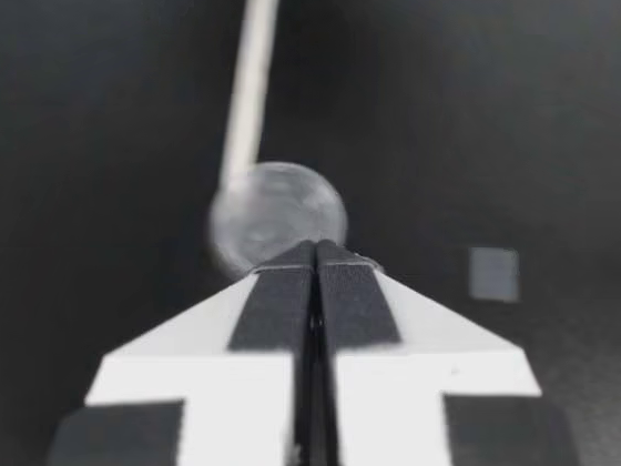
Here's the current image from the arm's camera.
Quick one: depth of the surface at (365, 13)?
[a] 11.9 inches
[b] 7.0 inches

[a]

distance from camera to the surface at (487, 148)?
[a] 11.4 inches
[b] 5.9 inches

[a]

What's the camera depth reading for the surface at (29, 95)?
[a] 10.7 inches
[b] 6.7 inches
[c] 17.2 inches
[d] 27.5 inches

[a]

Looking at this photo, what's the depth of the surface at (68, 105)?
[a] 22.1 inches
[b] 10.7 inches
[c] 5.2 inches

[b]

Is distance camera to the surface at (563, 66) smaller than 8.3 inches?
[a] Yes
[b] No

[b]

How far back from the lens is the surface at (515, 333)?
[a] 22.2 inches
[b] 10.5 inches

[b]

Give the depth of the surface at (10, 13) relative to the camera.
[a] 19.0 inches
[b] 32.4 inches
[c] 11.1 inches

[c]

